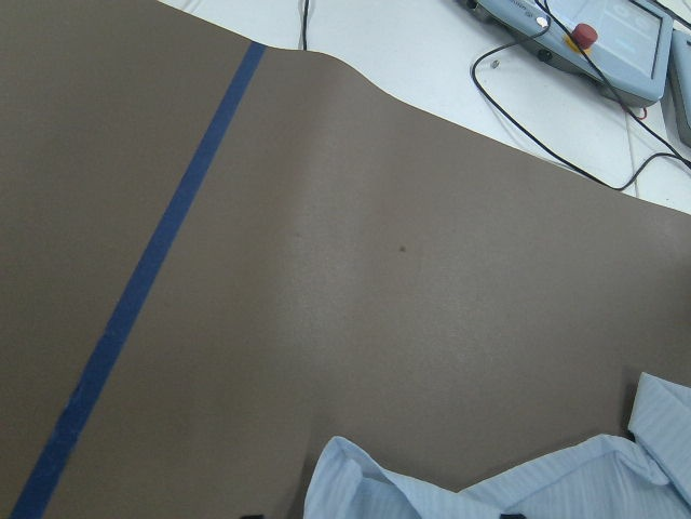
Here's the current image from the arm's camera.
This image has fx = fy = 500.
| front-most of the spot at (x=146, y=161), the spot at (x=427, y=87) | the spot at (x=146, y=161) |
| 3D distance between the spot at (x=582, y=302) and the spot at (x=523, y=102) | 33.5 cm |
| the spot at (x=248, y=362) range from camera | 22.9 cm |
